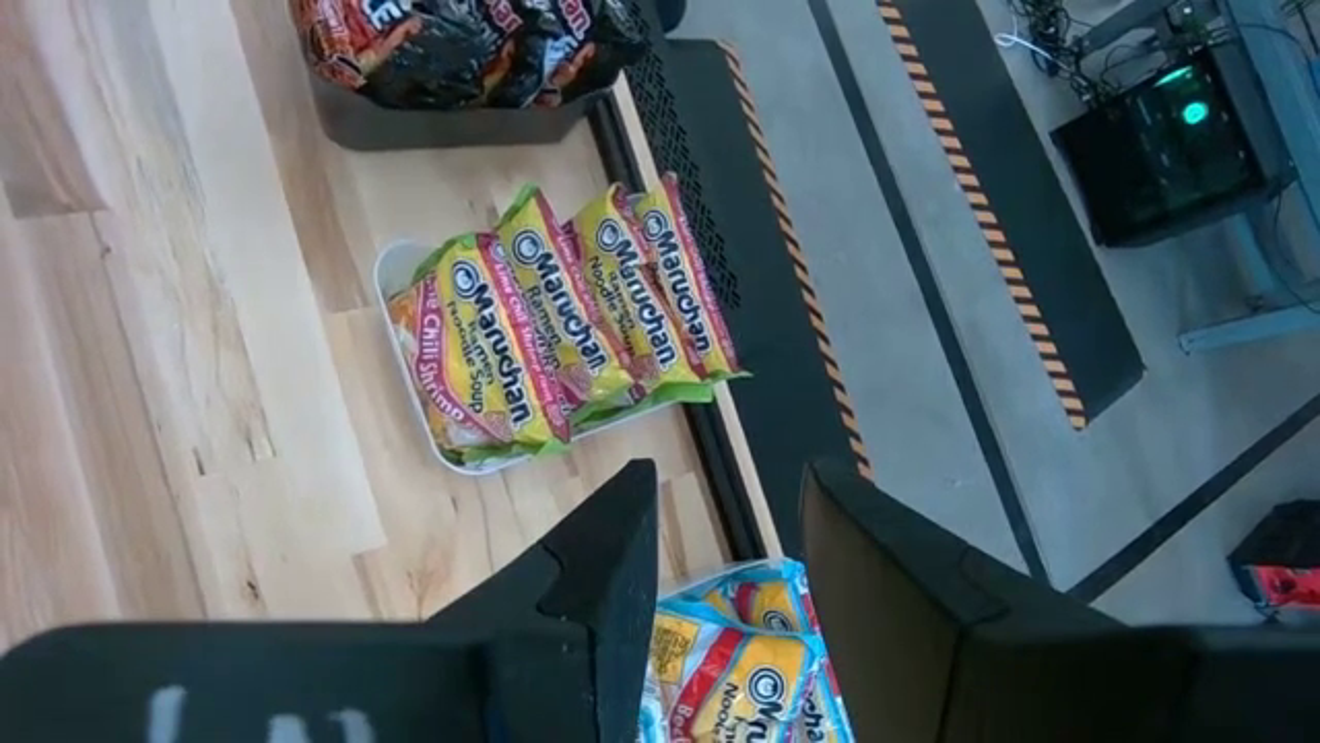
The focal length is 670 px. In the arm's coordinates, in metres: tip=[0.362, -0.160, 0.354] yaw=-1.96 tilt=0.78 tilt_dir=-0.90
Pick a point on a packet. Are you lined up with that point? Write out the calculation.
Packet: at (584, 358)
Going straight down, the gripper lands at: (440, 560)
Offset right in the image ≈ 0.058 m
Offset up in the image ≈ 0.112 m
Image right, in the arm's axes = (cos(yaw), sin(yaw)) = (cos(-1.96), sin(-1.96)) = (-0.379, -0.925)
Image up, in the arm's axes = (-sin(yaw), cos(yaw)) = (0.925, -0.379)
Move = offset right × image right + offset up × image up = 0.058 × (-0.379, -0.925) + 0.112 × (0.925, -0.379) = (0.082, -0.096) m
Goal = tip + move = (0.362, -0.160) + (0.082, -0.096) = (0.444, -0.256) m
Length of the move = √(0.082² + (-0.096)²) = 0.126 m
Lined up (within 0.02 m)? 0.126 ≥ 0.02, so no
